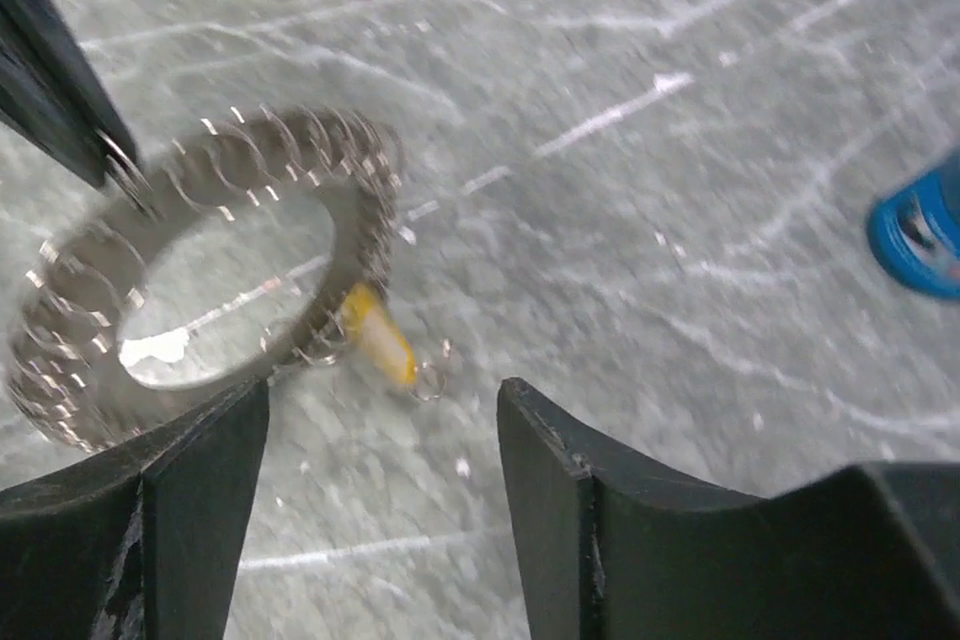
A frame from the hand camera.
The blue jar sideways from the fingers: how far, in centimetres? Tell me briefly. Taken left-right from the claw, the blue jar is located 22.7 centimetres right.
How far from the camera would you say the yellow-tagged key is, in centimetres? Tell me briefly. The depth of the yellow-tagged key is 25.3 centimetres.
